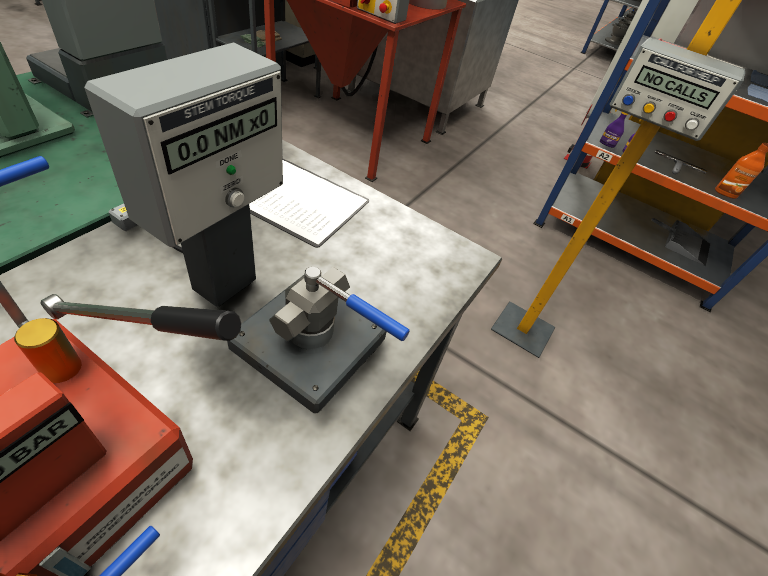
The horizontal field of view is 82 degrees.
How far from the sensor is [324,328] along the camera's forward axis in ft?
2.381

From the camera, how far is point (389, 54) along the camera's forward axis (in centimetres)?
214.3

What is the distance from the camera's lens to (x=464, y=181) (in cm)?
281.8

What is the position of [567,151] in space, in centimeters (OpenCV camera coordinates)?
(132.2, -98.4, 319.0)

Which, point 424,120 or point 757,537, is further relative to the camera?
point 424,120

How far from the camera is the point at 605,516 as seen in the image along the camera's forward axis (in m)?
1.519

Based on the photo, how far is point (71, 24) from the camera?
1024 mm

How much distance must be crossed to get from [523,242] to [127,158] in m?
2.229

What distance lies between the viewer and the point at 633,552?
1.454 metres

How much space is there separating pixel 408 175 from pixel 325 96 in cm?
109.5

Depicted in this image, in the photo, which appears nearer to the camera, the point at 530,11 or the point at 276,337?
the point at 276,337

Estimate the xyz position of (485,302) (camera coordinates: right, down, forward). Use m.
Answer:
(0.487, 0.070, 2.123)

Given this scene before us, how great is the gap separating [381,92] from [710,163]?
1.720 metres

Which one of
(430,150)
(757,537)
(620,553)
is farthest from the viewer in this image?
(430,150)

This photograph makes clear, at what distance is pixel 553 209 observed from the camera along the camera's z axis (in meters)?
2.501

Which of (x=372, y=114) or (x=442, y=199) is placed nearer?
(x=442, y=199)

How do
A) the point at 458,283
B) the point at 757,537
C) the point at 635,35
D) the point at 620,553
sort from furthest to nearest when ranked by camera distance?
1. the point at 635,35
2. the point at 757,537
3. the point at 620,553
4. the point at 458,283

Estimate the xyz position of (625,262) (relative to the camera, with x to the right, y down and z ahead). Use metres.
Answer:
(1.364, -0.144, 2.500)

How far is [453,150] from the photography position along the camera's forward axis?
3064mm

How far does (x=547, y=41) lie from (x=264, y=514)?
584.5 cm

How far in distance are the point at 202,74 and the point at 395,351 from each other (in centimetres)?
52.7

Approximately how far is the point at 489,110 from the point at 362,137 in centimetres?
123.9

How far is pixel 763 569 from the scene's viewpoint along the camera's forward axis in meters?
1.479
